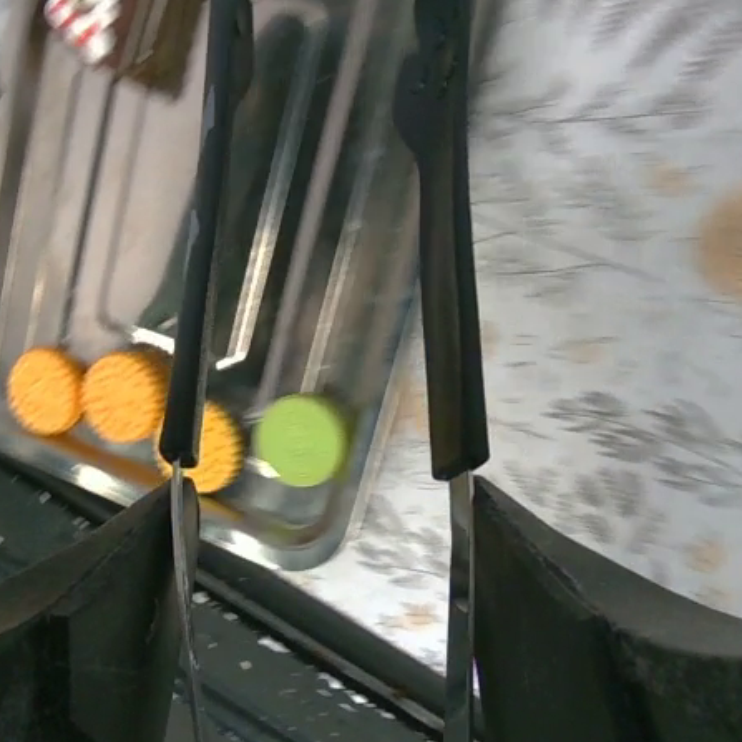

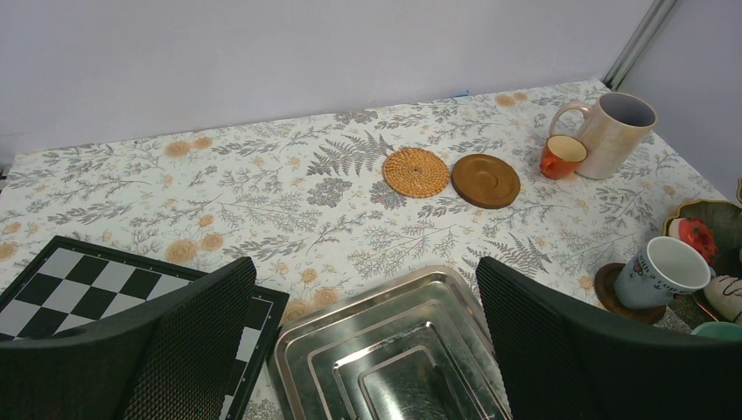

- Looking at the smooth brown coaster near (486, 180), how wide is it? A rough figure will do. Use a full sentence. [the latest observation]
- A gripper closing on the smooth brown coaster near (486, 180) needs an opening of about 4 inches.
